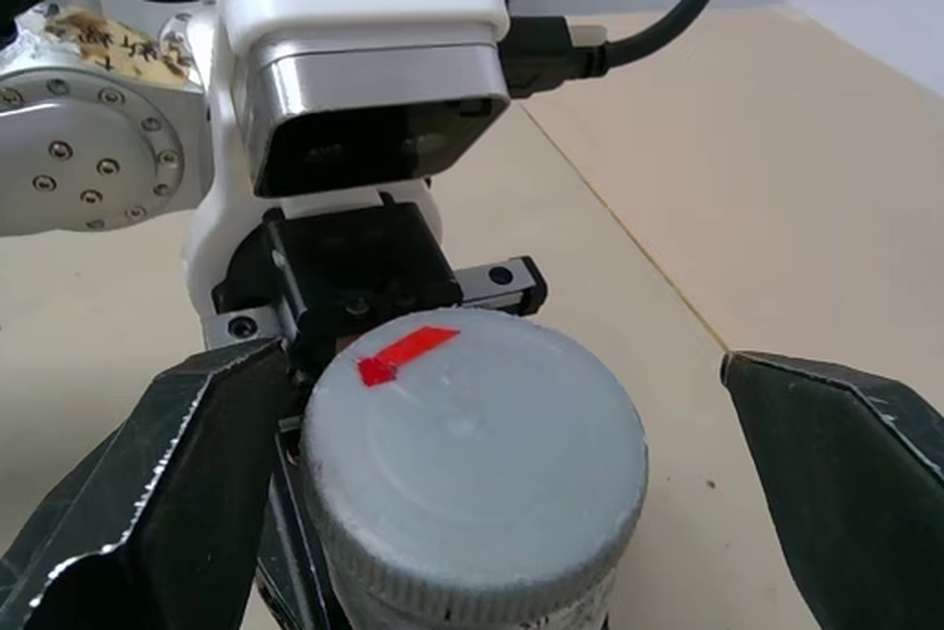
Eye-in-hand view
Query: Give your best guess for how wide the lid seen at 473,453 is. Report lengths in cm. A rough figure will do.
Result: My estimate is 4 centimetres.
